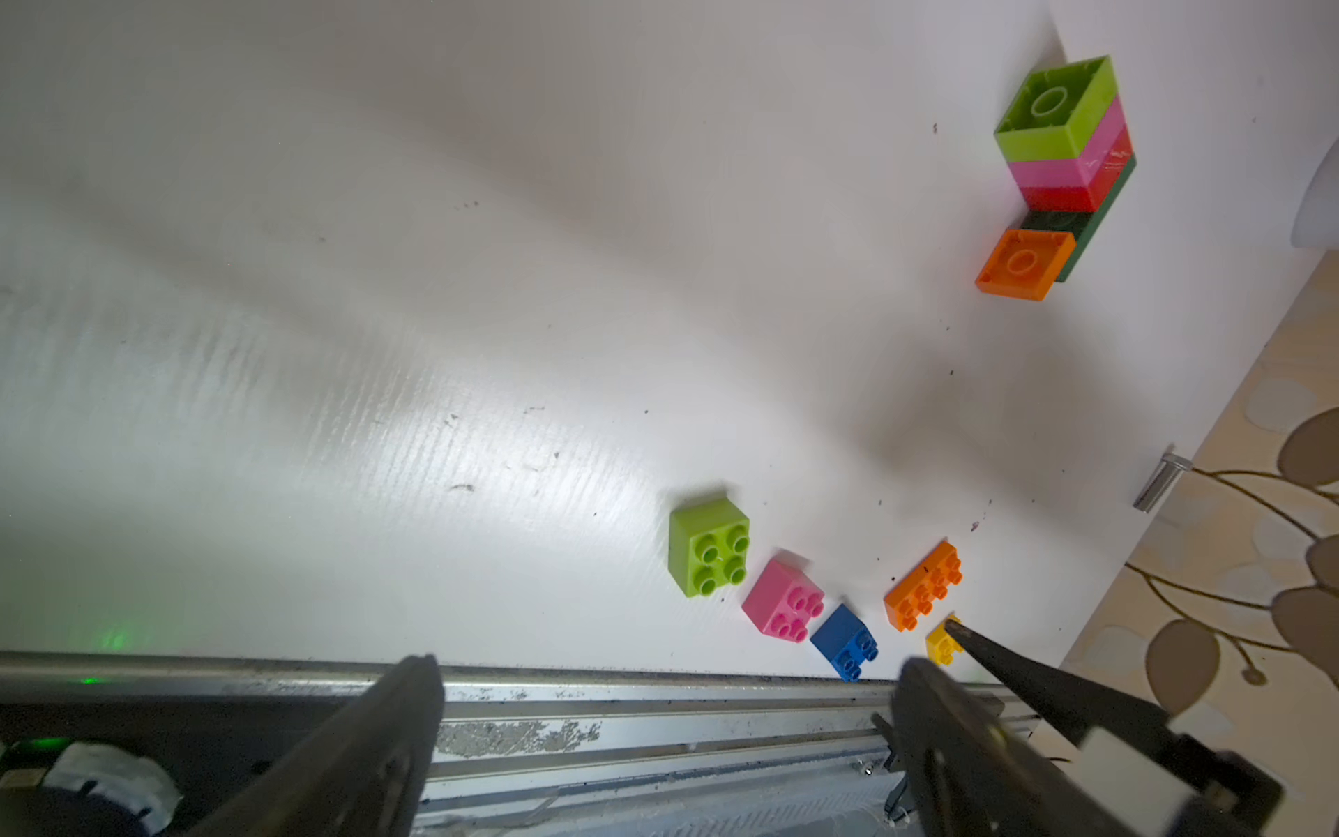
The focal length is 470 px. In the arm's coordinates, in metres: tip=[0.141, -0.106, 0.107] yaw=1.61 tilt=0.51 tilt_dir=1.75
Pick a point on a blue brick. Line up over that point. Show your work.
Blue brick: at (844, 640)
Where the gripper would land: (537, 466)
Offset right in the picture ≈ 0.167 m
Offset up in the picture ≈ -0.150 m
Picture right, in the arm's axes = (cos(yaw), sin(yaw)) = (cos(1.61), sin(1.61)) = (-0.039, 0.999)
Picture up, in the arm's axes = (-sin(yaw), cos(yaw)) = (-0.999, -0.039)
Move = offset right × picture right + offset up × picture up = 0.167 × (-0.039, 0.999) + (-0.150) × (-0.999, -0.039) = (0.143, 0.173) m
New position = tip + move = (0.141, -0.106) + (0.143, 0.173) = (0.284, 0.067) m
Distance to move = √(0.143² + 0.173²) = 0.224 m
Already lined up (within 0.02 m)? 0.224 ≥ 0.02, so no
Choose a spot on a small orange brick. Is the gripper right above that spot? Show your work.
Small orange brick: at (1029, 257)
Where the gripper would land: (537, 466)
Offset right in the picture ≈ 0.255 m
Offset up in the picture ≈ 0.060 m
Picture right, in the arm's axes = (cos(yaw), sin(yaw)) = (cos(1.61), sin(1.61)) = (-0.039, 0.999)
Picture up, in the arm's axes = (-sin(yaw), cos(yaw)) = (-0.999, -0.039)
Move = offset right × picture right + offset up × picture up = 0.255 × (-0.039, 0.999) + 0.060 × (-0.999, -0.039) = (-0.070, 0.252) m
New position = tip + move = (0.141, -0.106) + (-0.070, 0.252) = (0.071, 0.146) m
Distance to move = √((-0.070)² + 0.252²) = 0.262 m
Lined up (within 0.02 m)? 0.262 ≥ 0.02, so no
